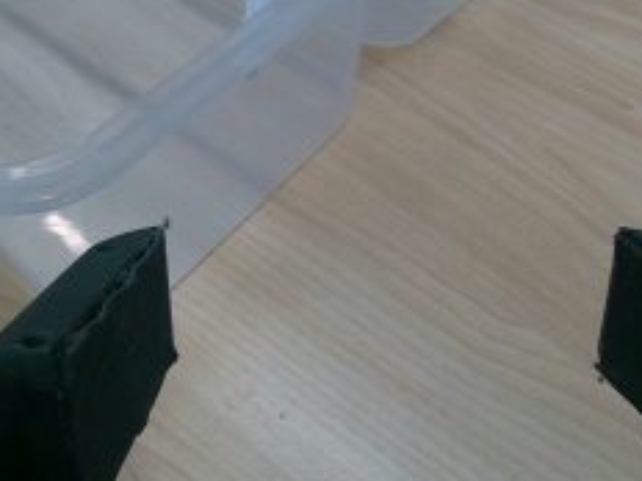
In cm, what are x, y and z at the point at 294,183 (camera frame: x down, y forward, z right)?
(-2.6, 27.6, -1.2)

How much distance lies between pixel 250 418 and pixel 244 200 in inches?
3.78

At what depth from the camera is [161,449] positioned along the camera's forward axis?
21.4 centimetres

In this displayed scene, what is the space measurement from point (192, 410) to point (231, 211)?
0.087 meters

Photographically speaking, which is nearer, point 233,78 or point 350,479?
point 233,78

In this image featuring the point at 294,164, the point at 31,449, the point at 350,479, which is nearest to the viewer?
the point at 31,449

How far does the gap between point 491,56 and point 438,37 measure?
0.031 meters

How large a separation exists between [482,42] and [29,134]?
0.793 ft

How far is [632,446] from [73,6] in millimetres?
343

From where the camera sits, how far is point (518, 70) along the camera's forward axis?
32.4cm

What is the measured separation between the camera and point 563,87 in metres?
0.319

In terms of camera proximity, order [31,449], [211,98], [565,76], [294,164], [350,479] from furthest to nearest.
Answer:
[565,76]
[294,164]
[350,479]
[211,98]
[31,449]

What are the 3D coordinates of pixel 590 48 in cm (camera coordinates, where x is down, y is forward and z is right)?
(-11.0, 33.6, 15.4)

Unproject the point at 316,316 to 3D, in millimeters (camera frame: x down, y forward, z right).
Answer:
(30, 243, -1)

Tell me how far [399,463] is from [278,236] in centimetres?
10.4

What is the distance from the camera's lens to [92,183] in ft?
0.520

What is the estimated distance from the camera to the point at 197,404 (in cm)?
22.2

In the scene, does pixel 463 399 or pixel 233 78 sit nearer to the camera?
pixel 233 78

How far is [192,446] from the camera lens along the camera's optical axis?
0.703ft

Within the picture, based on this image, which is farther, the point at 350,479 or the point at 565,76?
the point at 565,76

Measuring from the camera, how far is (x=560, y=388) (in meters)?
0.233

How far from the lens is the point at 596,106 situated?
312 millimetres

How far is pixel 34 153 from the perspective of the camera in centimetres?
27.5
